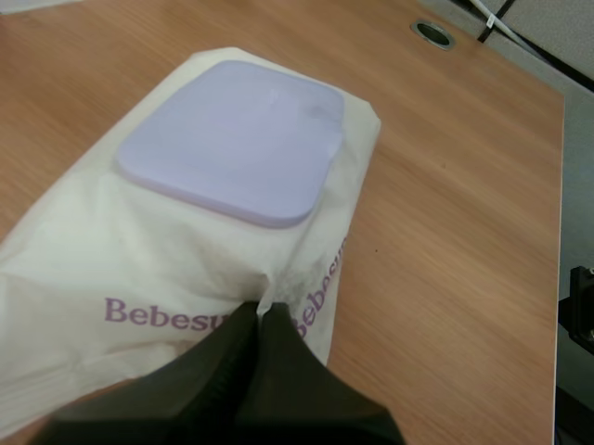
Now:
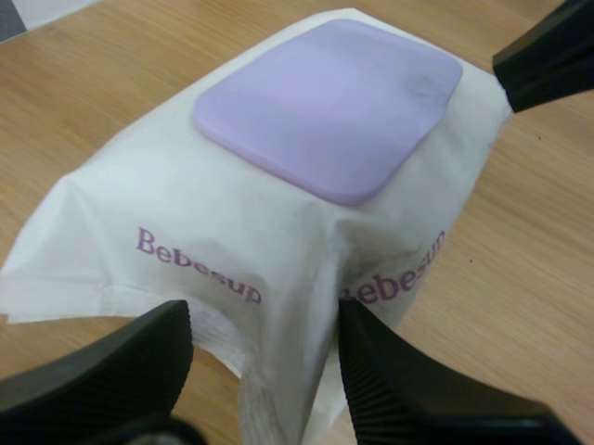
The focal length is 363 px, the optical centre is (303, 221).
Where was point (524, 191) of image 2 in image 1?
[427, 204]
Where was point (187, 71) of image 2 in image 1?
[150, 72]
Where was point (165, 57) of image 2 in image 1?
[132, 58]
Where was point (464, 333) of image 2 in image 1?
[364, 304]
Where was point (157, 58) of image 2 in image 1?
[124, 57]
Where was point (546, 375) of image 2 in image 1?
[426, 341]
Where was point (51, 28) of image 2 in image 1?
[25, 16]
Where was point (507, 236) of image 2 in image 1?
[408, 236]
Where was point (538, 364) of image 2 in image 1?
[421, 333]
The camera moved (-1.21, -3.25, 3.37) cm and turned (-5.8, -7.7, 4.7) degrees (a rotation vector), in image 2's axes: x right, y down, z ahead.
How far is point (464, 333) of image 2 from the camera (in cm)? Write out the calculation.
In image 1: (364, 304)
Lens distortion: small
Corrected for the turn = (364, 304) rotated by (5.8, 7.7, -4.7) degrees = (419, 261)
Shift in y = 261 − 333 = -72 px
Pixels from centre = 261 − 221 = 40 px
Depth = (focal length × move down − pixels from centre × move ahead) / shift = (363 × (-3.25) − 40 × 3.37) / (-72) = (-1179.75 − 134.8) / (-72) = -1314.55 / (-72) = 18.3 cm
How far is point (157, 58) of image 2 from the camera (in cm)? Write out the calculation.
In image 1: (124, 57)
Lens distortion: small
Corrected for the turn = (124, 57) rotated by (5.8, 7.7, -4.7) degrees = (160, 35)
Shift in y = 35 − 58 = -23 px
Pixels from centre = 35 − 221 = -186 px
Depth = (focal length × move down − pixels from centre × move ahead) / shift = (363 × (-3.25) − (-186) × 3.37) / (-23) = (-1179.75 − (-626.82)) / (-23) = -552.93 / (-23) = 24.0 cm
